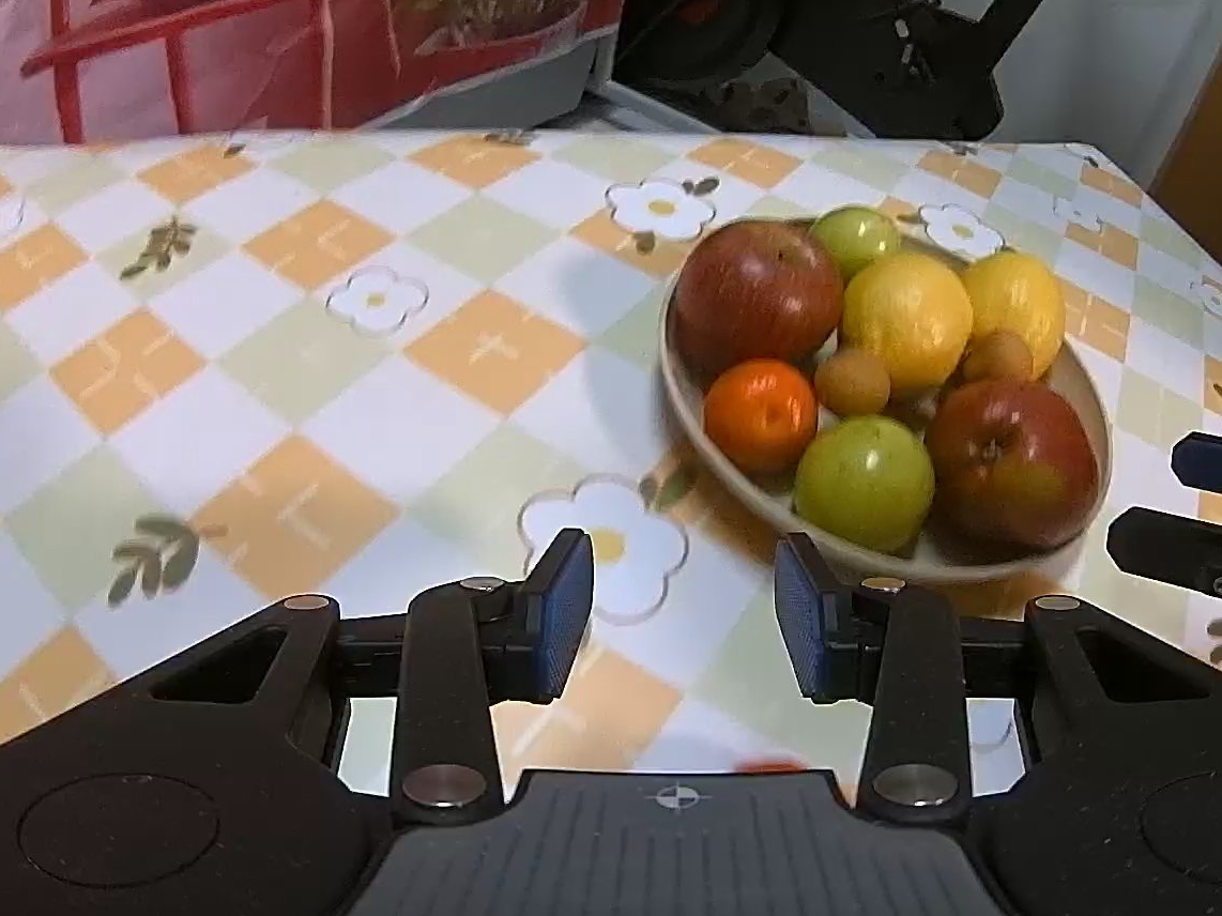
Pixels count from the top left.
At a 9.8 cm opening, is the green fruit @ 865,475 narrow enough for the gripper fingers? (Y/N)

Y.

In the image, going from the lemon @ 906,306 to the plate @ 977,562, is the direction up or down?

Down.

The lemon is the goal: which vertical direction on screen gets the green fruit @ 865,475 there?

Up.

